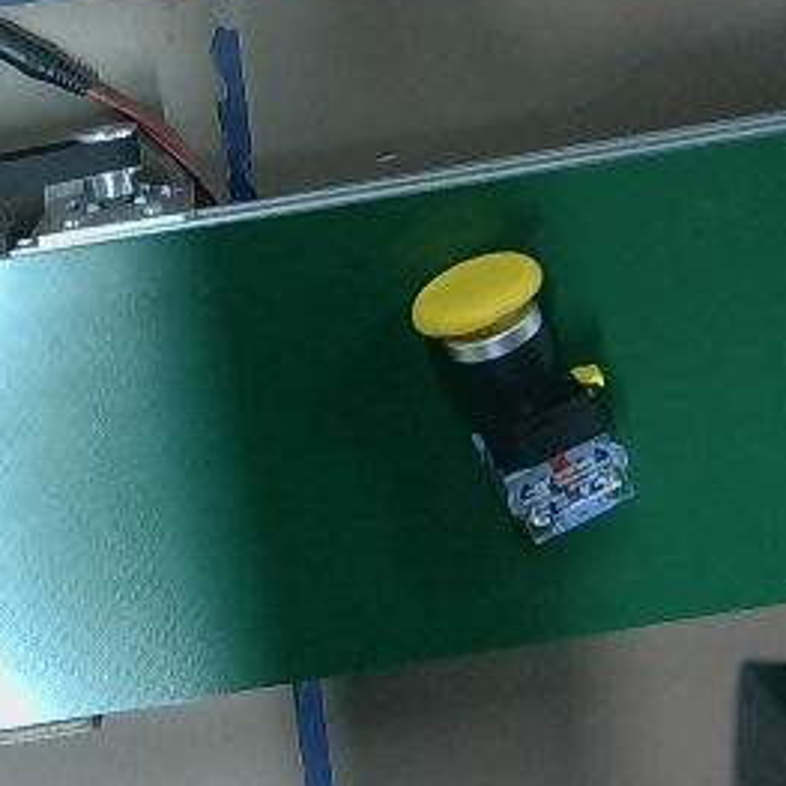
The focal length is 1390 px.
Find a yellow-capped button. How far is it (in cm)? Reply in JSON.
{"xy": [479, 294], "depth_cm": 39.8}
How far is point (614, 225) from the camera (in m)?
0.41
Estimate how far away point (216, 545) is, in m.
0.42
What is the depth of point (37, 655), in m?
0.42
